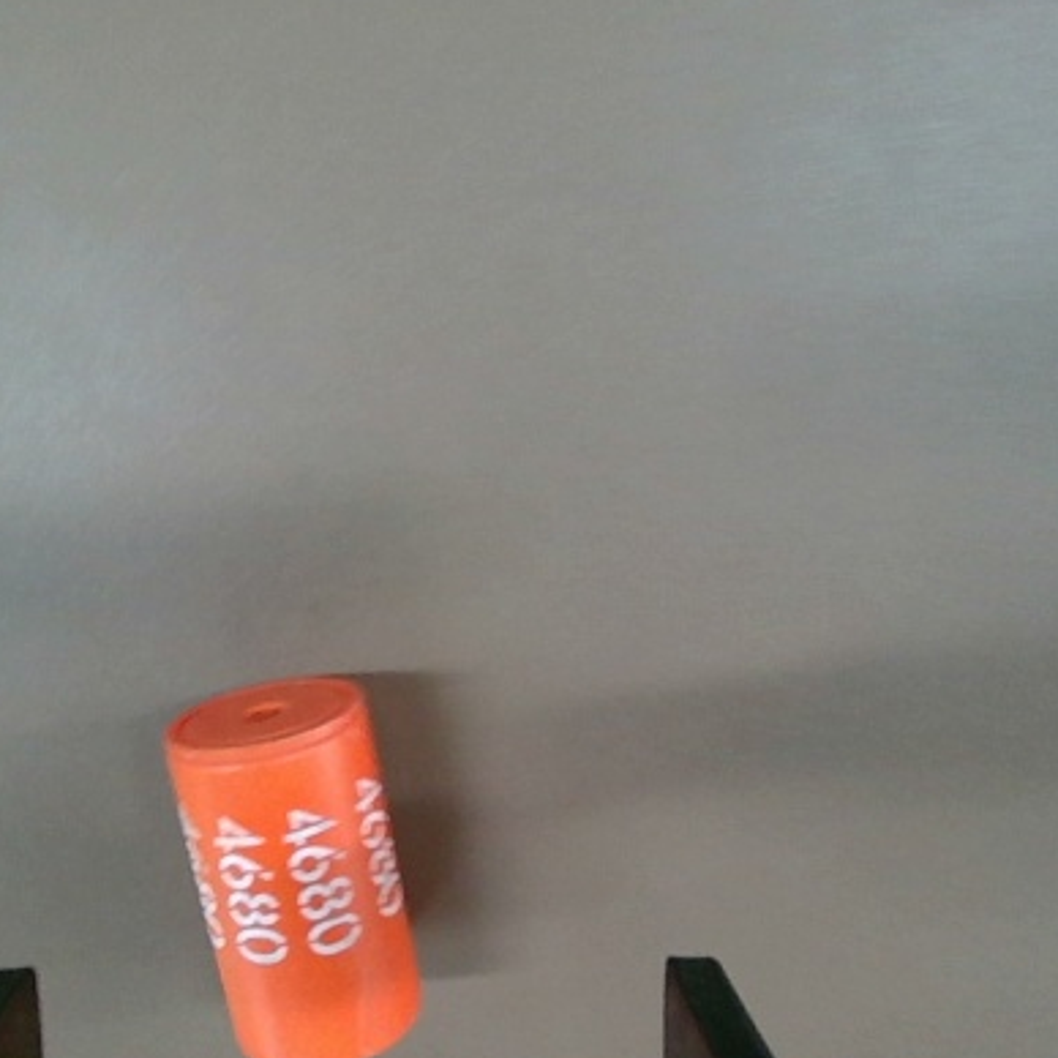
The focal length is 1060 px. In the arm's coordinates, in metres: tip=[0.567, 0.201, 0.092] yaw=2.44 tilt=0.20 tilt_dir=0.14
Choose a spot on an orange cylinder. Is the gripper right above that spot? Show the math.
Orange cylinder: pixel (298, 873)
Going straight down, the gripper lands at: (439, 742)
Offset right in the picture ≈ -0.024 m
Offset up in the picture ≈ -0.012 m
Picture right, in the arm's axes = (cos(yaw), sin(yaw)) = (cos(2.44), sin(2.44)) = (-0.764, 0.645)
Picture up, in the arm's axes = (-sin(yaw), cos(yaw)) = (-0.645, -0.764)
Move = offset right × picture right + offset up × picture up = -0.024 × (-0.764, 0.645) + (-0.012) × (-0.645, -0.764) = (0.026, -0.006) m
New position = tip + move = (0.567, 0.201) + (0.026, -0.006) = (0.593, 0.195) m
Length of the move = √(0.026² + (-0.006)²) = 0.027 m
Lined up (within 0.02 m)? 0.027 ≥ 0.02, so no
